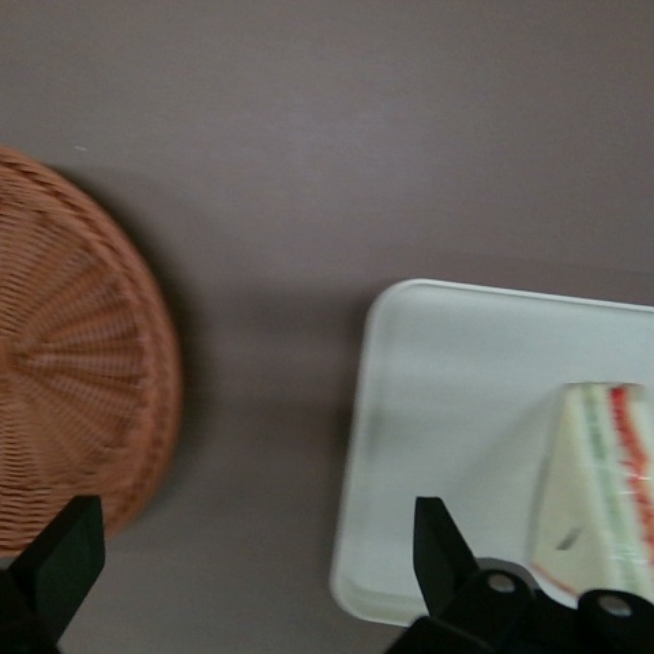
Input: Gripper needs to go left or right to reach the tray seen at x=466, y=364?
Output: right
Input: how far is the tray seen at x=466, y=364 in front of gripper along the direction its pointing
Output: 20.5cm
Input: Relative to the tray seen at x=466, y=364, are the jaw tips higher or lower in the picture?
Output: lower
